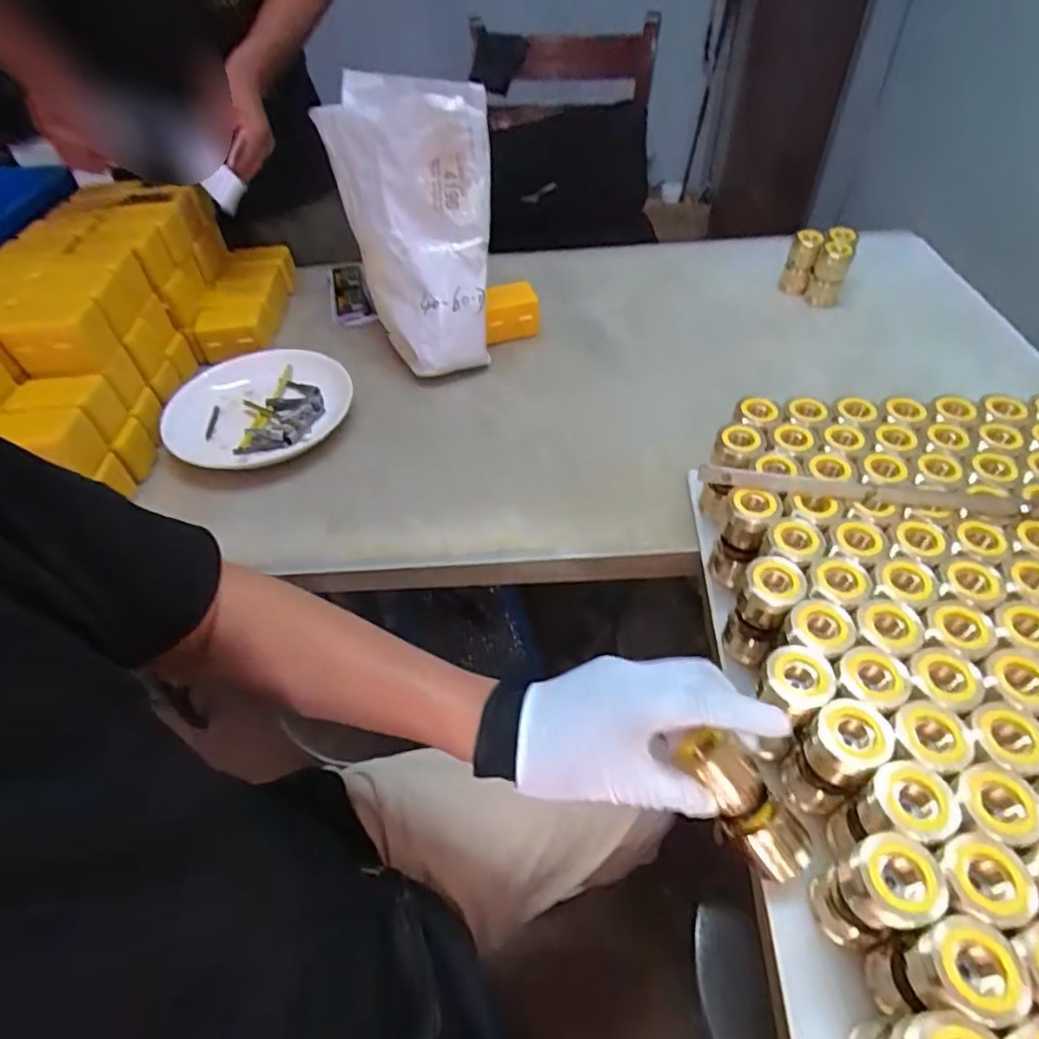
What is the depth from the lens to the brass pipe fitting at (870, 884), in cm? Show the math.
Edge pixels: (813, 912), (939, 867)
Physical size parallel to the image plane ≈ 7.4 cm
Size in the image = √((939 − 813)² + (912 − 867)²) = 134 px
Focal length ≈ 610 px
Distance from the camera = focal length × physical size ÷ size in the image = 610 × 7.4 ÷ 134 = 33.7 cm
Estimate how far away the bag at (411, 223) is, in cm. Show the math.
Edge pixels: (402, 75), (419, 378)
Physical size parallel to the image plane ≈ 34.1 cm
Size in the image = √((419 − 402)² + (378 − 75)²) = 303 px
Distance from the camera = focal length × physical size ÷ size in the image = 610 × 34.1 ÷ 303 = 68.7 cm
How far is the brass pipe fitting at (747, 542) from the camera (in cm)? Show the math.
Edge pixels: (766, 490), (711, 578)
Physical size parallel to the image plane ≈ 8.5 cm
Size in the image = √((766 − 711)² + (578 − 490)²) = 104 px
Distance from the camera = focal length × physical size ÷ size in the image = 610 × 8.5 ÷ 104 = 49.9 cm
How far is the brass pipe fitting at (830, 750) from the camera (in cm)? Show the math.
Edge pixels: (788, 800), (879, 711)
Physical size parallel to the image plane ≈ 8.1 cm
Size in the image = √((879 − 788)² + (800 − 711)²) = 127 px
Distance from the camera = focal length × physical size ÷ size in the image = 610 × 8.1 ÷ 127 = 38.9 cm
